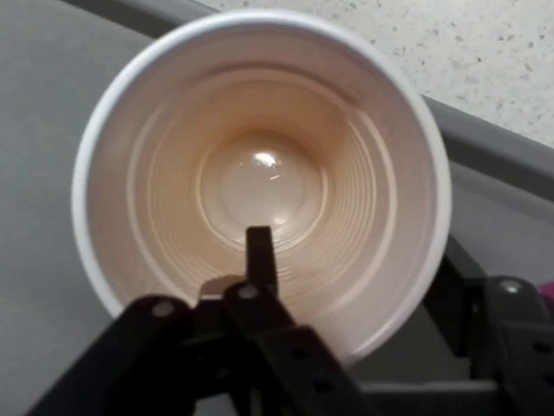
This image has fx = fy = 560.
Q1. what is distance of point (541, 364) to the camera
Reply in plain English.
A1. The camera is 9.3 centimeters from point (541, 364).

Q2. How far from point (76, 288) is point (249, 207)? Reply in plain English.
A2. Approximately 9.9 centimeters.

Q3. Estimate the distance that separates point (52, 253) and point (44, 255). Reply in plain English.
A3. They're about 0.4 centimeters apart.

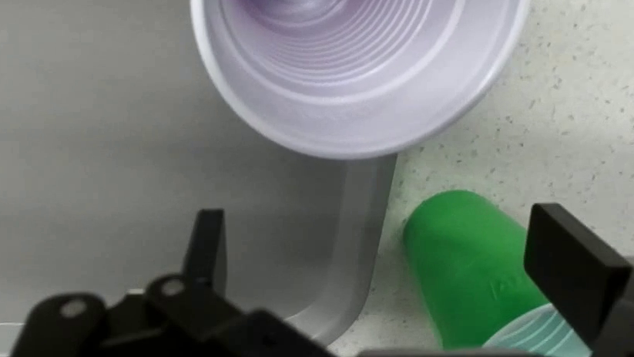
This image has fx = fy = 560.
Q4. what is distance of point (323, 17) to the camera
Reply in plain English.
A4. The camera is 26.1 centimeters from point (323, 17).

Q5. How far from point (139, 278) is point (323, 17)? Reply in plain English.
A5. Approximately 17.4 centimeters.

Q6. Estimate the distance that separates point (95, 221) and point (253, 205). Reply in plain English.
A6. They're about 8.4 centimeters apart.

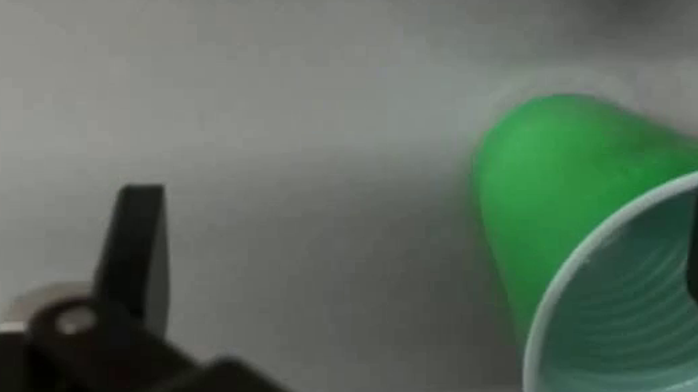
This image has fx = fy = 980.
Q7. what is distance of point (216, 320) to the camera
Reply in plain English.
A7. The camera is 34.3 centimeters from point (216, 320).

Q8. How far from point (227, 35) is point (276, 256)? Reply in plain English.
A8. Approximately 7.9 centimeters.

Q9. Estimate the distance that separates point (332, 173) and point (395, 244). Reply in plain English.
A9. They're about 3.4 centimeters apart.

